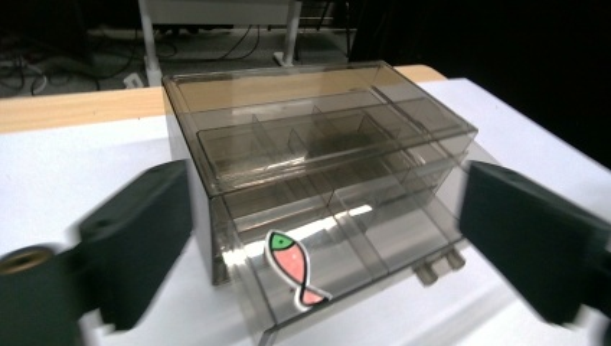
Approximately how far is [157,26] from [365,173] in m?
1.873

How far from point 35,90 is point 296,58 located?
51.20 inches

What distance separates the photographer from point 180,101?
223 millimetres

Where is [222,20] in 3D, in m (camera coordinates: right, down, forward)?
(-0.389, -0.713, 1.457)

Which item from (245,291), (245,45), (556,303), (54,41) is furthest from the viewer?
(245,45)

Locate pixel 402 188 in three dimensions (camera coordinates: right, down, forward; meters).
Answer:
(0.075, 0.011, 0.241)

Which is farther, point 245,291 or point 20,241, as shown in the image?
point 20,241

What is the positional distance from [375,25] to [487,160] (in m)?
1.201

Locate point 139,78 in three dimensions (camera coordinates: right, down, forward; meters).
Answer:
(-0.785, -0.446, 1.464)

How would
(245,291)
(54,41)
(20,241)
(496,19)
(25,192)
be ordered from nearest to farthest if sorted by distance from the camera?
(245,291)
(20,241)
(25,192)
(496,19)
(54,41)

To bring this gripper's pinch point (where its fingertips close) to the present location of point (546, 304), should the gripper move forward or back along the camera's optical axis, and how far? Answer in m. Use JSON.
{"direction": "back", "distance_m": 0.042}

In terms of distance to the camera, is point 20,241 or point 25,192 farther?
point 25,192

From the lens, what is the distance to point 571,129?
35.33 inches

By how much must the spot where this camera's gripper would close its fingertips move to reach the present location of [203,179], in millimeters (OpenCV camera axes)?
(-66, 2, 62)

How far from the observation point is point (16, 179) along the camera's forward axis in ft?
0.893

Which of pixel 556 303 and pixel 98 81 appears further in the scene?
pixel 98 81

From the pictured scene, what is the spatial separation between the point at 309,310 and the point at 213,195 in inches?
2.99

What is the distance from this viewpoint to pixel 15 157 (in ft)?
0.945

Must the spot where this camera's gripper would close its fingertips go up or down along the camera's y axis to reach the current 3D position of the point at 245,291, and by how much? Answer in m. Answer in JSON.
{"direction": "down", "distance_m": 0.055}

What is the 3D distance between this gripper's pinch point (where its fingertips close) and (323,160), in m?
0.093

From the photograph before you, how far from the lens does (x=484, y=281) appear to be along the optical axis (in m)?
0.285

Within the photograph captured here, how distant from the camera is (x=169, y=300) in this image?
22.5 centimetres

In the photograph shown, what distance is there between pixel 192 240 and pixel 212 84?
0.130 m

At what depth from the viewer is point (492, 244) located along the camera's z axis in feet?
0.279

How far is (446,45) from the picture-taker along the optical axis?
1.269m

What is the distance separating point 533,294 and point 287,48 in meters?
1.808

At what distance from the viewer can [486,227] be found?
0.087 metres
